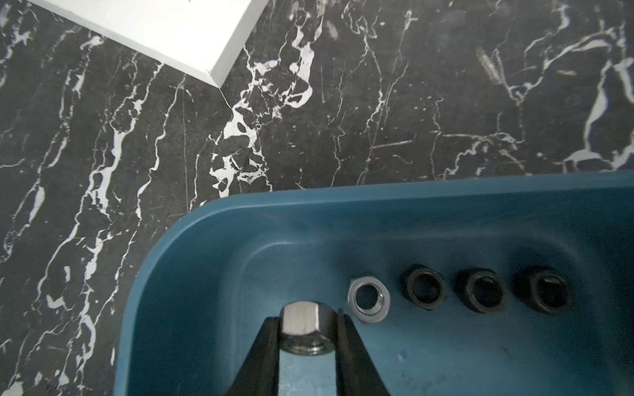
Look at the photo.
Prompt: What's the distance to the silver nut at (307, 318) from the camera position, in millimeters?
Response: Depth: 81 millimeters.

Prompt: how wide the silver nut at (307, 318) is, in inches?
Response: 0.8 inches, roughly.

